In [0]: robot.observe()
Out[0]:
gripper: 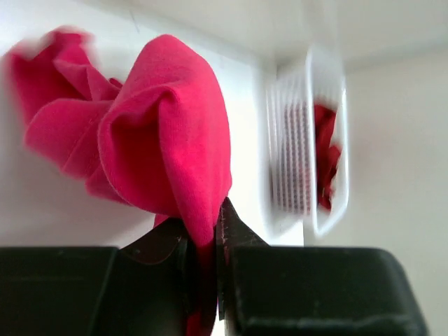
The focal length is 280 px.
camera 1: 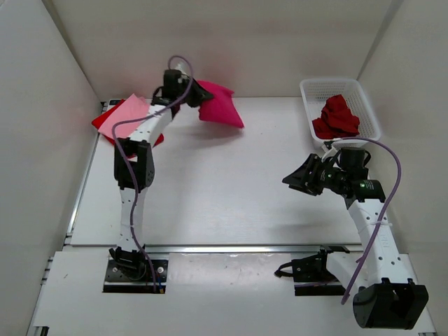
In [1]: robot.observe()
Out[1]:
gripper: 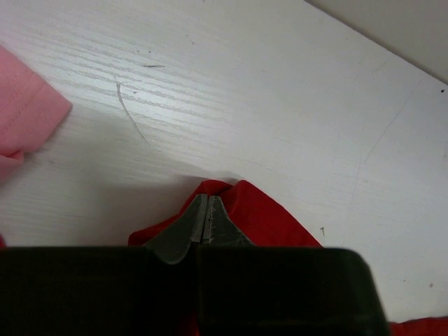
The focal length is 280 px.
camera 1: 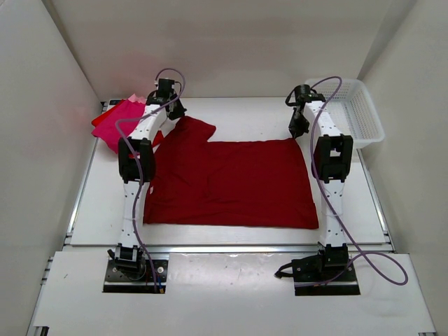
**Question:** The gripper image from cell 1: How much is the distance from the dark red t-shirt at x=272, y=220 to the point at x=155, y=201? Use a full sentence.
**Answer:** Taking depth into account, the dark red t-shirt at x=272, y=220 and the point at x=155, y=201 are 92 mm apart.

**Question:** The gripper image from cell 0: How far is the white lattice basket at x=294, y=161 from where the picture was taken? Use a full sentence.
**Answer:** In camera coordinates, the white lattice basket at x=294, y=161 has a depth of 538 mm.

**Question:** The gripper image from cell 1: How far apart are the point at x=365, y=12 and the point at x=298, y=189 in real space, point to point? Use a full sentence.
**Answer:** The real-world distance between the point at x=365, y=12 and the point at x=298, y=189 is approximately 145 mm.

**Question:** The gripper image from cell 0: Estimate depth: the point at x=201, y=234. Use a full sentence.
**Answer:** The camera sees the point at x=201, y=234 at a depth of 95 mm.

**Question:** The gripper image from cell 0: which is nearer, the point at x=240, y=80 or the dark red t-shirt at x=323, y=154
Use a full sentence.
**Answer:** Of the point at x=240, y=80 and the dark red t-shirt at x=323, y=154, the one in front from the camera's view is the point at x=240, y=80.

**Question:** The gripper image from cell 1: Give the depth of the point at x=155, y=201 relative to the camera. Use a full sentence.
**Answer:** Seen from the camera, the point at x=155, y=201 lies at a depth of 185 mm.

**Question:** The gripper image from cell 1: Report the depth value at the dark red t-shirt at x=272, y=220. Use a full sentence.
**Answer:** The camera sees the dark red t-shirt at x=272, y=220 at a depth of 216 mm.

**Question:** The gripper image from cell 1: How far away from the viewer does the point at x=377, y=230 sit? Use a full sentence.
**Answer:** Seen from the camera, the point at x=377, y=230 lies at a depth of 277 mm.

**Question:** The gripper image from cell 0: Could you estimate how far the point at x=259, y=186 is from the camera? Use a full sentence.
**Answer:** From the lens, the point at x=259, y=186 is about 542 mm away.

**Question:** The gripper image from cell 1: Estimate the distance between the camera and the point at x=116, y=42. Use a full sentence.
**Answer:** The picture puts the point at x=116, y=42 at a depth of 157 mm.

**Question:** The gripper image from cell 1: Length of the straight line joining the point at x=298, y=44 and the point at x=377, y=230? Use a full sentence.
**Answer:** Measured point to point, the point at x=298, y=44 and the point at x=377, y=230 are 200 mm apart.

